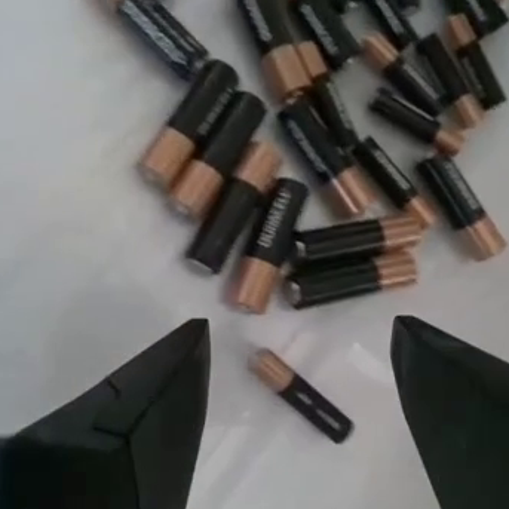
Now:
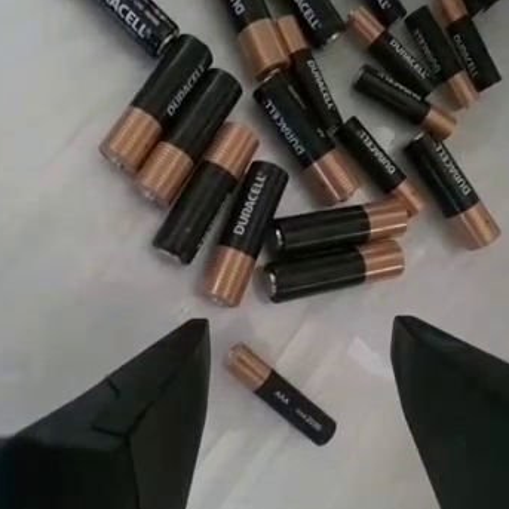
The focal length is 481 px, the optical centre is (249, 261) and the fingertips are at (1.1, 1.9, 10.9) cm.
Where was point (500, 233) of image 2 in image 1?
[506, 245]
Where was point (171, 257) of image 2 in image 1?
[202, 267]
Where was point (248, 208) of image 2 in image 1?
[273, 222]
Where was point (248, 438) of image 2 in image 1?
[268, 436]
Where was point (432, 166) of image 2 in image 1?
[442, 183]
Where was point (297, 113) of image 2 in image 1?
[318, 133]
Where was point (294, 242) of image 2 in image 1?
[315, 253]
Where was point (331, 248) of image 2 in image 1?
[349, 259]
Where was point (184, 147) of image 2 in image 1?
[215, 165]
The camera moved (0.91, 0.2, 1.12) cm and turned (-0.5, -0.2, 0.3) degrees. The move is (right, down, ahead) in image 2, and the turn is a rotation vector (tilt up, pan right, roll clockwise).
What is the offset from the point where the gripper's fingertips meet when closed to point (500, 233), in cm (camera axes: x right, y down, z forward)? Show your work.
Match in image 1: (506, 245)
Lens distortion: small
With the camera's turn undone = (506, 245) rotated by (0.5, 0.2, -0.3) degrees = (508, 239)
Shift in x = 508 - 500 = 8 px, too small to triangulate
Depth by eye ≈ 18.3 cm
Right of the camera = (x - centre x) · depth / focal length = (500 - 249) · 18.3 / 481 = 9.5 cm
Down from the camera = (y - centre y) · depth / focal length = (233 - 261) · 18.3 / 481 = -1.1 cm
From the fingertips = (right, down, depth) - fingertips = (9.5, -1.1, 18.3) - (1.1, 1.9, 10.9) = (8.4, -3.0, 7.4) cm
Between the fingers? no
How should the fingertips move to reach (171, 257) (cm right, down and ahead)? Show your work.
Match in image 1: (202, 267)
Lens distortion: small
With the camera's turn undone = (202, 267) rotated by (0.5, 0.2, -0.3) degrees = (204, 263)
Shift in x = 204 - 171 = 33 px
Pixels from centre = 204 - 249 = -45 px
Depth = (focal length · move right - pixels from centre · move ahead) / shift = (481 · 0.91 - (-45) · 1.12) / 33 = (437.71 - (-50.4)) / 33 = 488.11 / 33 = 14.8 cm
Right of the camera = (x - centre x) · depth / focal length = (171 - 249) · 14.8 / 481 = -2.4 cm
Down from the camera = (y - centre y) · depth / focal length = (257 - 261) · 14.8 / 481 = -0.1 cm
From the fingertips = (right, down, depth) - fingertips = (-2.4, -0.1, 14.8) - (1.1, 1.9, 10.9) = (-3.5, -2.0, 3.9) cm
Between the fingers? no
